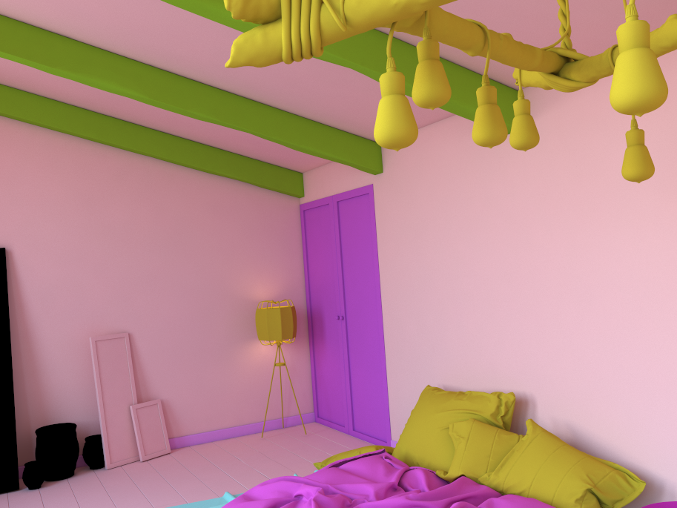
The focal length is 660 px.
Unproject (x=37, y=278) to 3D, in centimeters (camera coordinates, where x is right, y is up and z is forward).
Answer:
(-295, -24, 645)

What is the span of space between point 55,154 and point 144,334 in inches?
79.9

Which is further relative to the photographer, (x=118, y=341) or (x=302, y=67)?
(x=118, y=341)

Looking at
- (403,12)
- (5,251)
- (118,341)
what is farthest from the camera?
(118,341)

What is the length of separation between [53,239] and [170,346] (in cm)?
162

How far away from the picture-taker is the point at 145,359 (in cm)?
690

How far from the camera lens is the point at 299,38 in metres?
1.51

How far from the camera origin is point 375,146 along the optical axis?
20.3 feet

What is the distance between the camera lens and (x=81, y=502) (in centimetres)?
545

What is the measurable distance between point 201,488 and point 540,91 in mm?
4156

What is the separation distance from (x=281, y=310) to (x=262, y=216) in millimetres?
1185

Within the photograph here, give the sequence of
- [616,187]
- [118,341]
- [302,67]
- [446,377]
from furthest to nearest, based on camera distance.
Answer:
[118,341] > [446,377] > [302,67] > [616,187]

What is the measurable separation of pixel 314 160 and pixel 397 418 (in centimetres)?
285

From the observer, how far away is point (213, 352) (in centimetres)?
724

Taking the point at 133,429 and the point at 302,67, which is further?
the point at 133,429

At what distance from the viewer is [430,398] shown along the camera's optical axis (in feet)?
16.7

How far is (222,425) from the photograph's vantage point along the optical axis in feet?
23.8

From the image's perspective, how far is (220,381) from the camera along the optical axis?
7264mm

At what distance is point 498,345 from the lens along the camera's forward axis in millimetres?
4920

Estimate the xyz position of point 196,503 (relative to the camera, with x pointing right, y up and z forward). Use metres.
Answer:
(-1.13, -1.98, 5.21)

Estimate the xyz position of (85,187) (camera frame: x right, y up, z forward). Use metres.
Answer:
(-2.58, 0.68, 6.70)

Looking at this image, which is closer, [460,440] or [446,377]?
[460,440]

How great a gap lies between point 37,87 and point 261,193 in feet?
8.41
